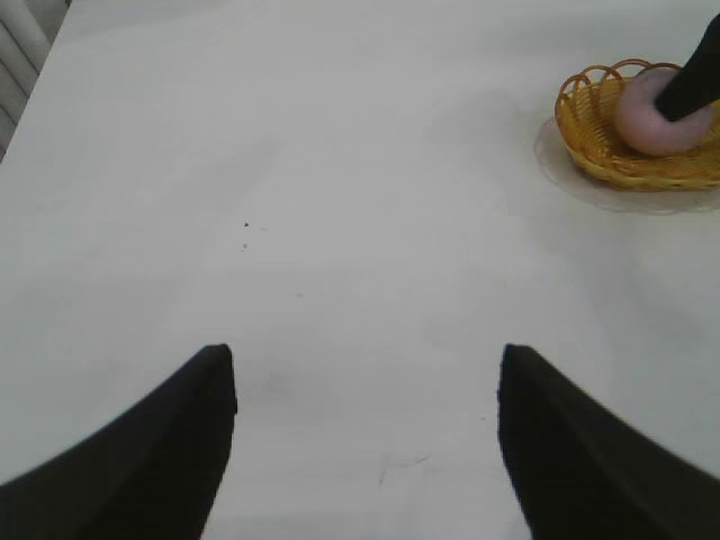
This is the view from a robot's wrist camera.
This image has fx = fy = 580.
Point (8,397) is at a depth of 0.317 m.
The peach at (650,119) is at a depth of 0.378 m.
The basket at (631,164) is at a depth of 0.388 m.
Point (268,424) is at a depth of 0.306 m.
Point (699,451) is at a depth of 0.292 m.
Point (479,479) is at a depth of 0.288 m.
